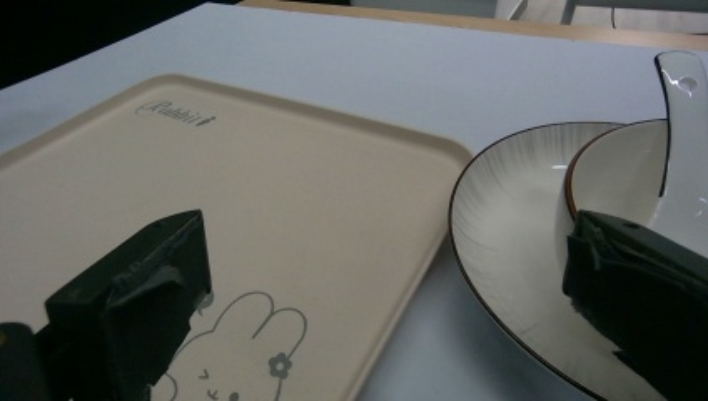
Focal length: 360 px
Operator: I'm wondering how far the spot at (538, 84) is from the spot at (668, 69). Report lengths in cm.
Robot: 18 centimetres
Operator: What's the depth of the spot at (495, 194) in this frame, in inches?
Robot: About 9 inches.
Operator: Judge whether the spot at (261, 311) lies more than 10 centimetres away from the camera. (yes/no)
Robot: yes
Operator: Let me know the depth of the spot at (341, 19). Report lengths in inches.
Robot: About 20 inches.
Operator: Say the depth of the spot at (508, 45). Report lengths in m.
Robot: 0.39 metres or so.
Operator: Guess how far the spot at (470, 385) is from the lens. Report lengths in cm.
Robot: It's roughly 16 centimetres from the lens.
